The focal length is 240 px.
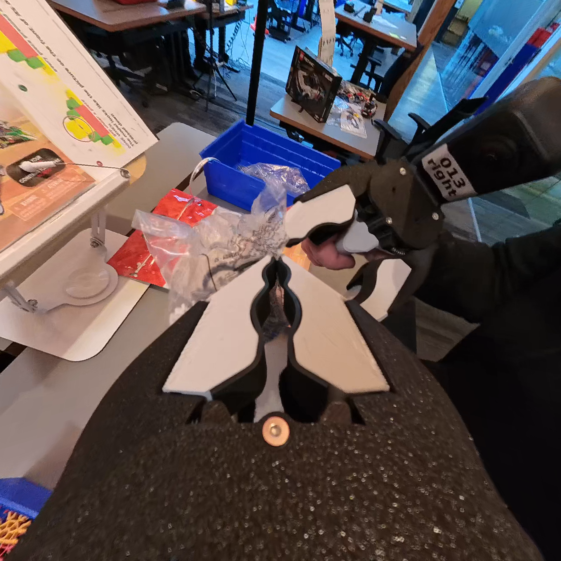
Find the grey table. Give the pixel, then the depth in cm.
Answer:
[91,379], 33.0 cm

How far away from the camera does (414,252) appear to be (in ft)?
0.597

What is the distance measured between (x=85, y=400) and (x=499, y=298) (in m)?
0.585

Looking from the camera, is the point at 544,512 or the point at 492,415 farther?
the point at 492,415

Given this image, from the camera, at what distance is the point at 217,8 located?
2296 mm

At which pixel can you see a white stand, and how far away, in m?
[60, 318], 0.358 m

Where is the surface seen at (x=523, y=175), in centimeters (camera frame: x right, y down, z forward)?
(12.4, -5.4, 12.0)

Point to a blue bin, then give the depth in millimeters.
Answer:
(240, 182), 507 millimeters

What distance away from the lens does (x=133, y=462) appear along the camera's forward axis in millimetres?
47

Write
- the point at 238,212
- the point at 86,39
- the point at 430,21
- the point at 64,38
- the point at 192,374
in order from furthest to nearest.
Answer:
the point at 430,21 → the point at 86,39 → the point at 238,212 → the point at 64,38 → the point at 192,374

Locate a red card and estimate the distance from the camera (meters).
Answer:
[182, 209], 0.523 meters

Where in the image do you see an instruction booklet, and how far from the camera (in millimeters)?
(45,121), 264 millimeters

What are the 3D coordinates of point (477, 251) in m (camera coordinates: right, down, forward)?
(0.273, -0.041, 0.326)

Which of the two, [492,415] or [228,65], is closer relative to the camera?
[492,415]

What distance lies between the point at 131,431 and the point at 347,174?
185mm

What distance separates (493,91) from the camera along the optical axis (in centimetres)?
370.0

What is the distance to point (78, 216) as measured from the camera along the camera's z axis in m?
0.263

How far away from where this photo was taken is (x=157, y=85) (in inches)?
100.49

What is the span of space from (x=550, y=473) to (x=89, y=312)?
1.970ft

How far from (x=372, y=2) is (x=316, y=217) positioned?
678.2cm

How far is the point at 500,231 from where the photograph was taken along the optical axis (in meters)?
2.655

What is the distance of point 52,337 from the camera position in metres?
0.343
